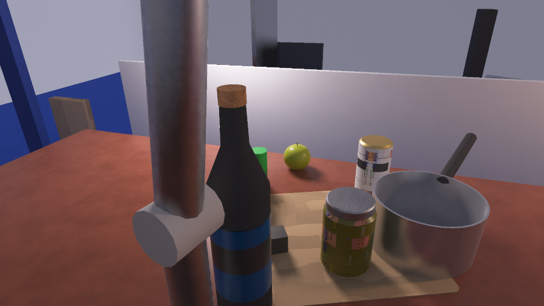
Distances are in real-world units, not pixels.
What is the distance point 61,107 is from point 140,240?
2276 mm

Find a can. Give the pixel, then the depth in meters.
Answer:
(372, 161), 0.664 meters

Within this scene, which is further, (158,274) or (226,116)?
(158,274)

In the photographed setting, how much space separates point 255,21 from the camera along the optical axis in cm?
276.2

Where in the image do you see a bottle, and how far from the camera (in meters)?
[241,209], 0.367 meters

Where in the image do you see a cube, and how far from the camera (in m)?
(278, 240), 0.550 m

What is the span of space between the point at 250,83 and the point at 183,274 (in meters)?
0.855

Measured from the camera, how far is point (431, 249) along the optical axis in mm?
484

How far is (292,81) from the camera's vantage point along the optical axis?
3.471ft

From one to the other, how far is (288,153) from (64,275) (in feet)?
1.624

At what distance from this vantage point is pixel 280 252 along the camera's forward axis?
0.561 metres

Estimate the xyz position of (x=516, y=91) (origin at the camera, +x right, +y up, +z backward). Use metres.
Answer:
(0.633, 0.158, -0.880)

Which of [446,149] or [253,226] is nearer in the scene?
[253,226]

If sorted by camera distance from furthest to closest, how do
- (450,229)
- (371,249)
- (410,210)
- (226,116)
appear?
(410,210) > (371,249) > (450,229) > (226,116)

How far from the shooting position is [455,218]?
0.599 m

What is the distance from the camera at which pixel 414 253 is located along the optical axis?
498 mm

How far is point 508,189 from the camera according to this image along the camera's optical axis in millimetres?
740

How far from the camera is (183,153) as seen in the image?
264 millimetres

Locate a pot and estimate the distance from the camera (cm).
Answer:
(431, 207), 62.8 cm

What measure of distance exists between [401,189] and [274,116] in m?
0.580

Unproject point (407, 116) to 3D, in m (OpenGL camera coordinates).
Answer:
(0.393, 0.107, -0.991)
